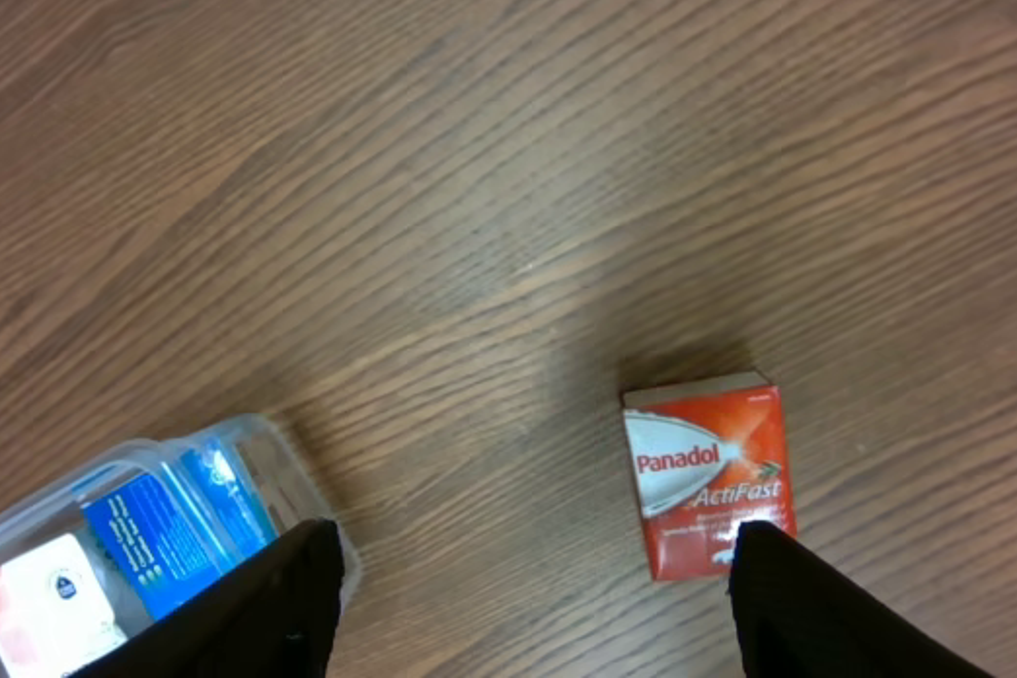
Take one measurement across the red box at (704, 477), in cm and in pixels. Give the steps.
Physical span: about 6.9 cm
Endpoints: (638, 489), (788, 464)
Span in pixels = sqrt((788 - 638)^2 + (489 - 464)^2) = 152 px
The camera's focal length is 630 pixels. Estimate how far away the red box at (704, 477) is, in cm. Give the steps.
Depth = focal length * physical span / span in pixels = 630 * 6.9 / 152 = 28.6 cm
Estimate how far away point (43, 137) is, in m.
0.33
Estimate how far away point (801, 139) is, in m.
0.30
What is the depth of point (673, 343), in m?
0.32
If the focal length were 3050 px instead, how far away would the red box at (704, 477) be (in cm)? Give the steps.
Depth = focal length * physical span / span in pixels = 3050 * 6.9 / 152 = 138.5 cm
